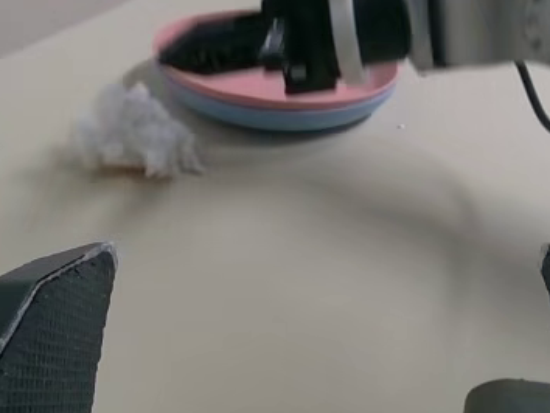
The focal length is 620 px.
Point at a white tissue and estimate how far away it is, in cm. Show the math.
Pixel: (128, 131)
Edges: (77, 120), (193, 136)
Size in the image = sqrt((193 - 77)^2 + (136 - 120)^2) = 117 px
Physical size ≈ 7.3 cm
Distance = focal length * physical size / size in the image = 620 * 7.3 / 117 = 38.7 cm
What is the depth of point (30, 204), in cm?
35.0
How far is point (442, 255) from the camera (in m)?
0.330
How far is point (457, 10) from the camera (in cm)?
29.9
